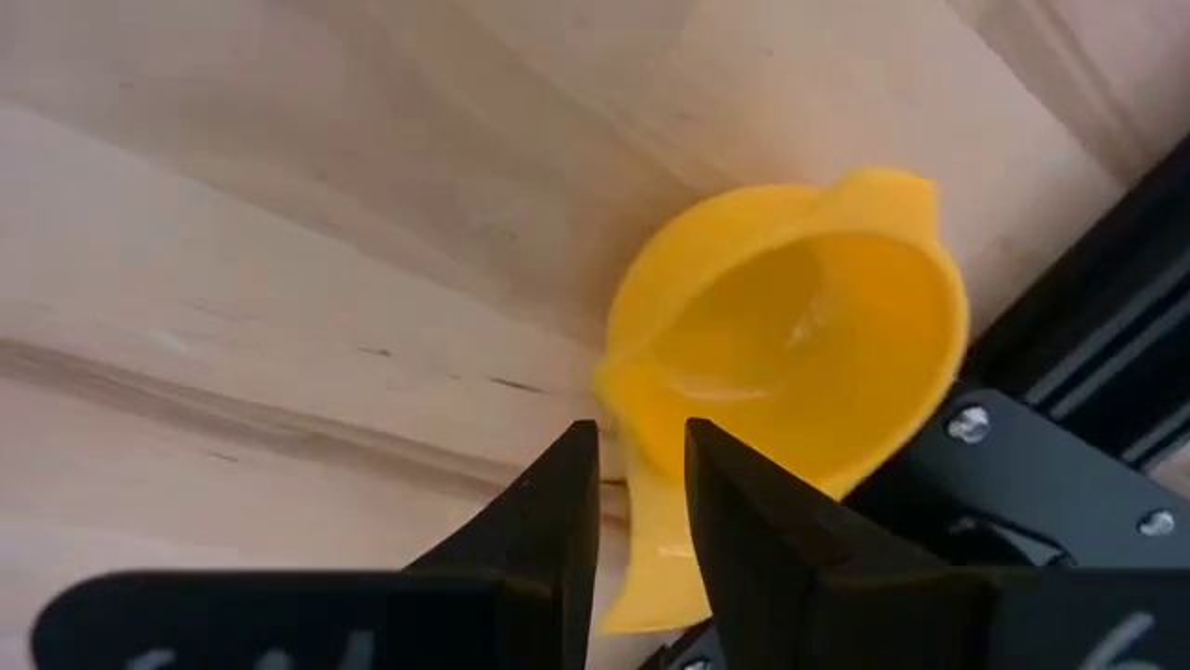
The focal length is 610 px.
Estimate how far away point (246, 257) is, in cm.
11.1
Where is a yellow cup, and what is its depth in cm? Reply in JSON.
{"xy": [787, 326], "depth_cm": 13.4}
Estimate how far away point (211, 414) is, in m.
0.127
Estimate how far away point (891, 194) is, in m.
0.104
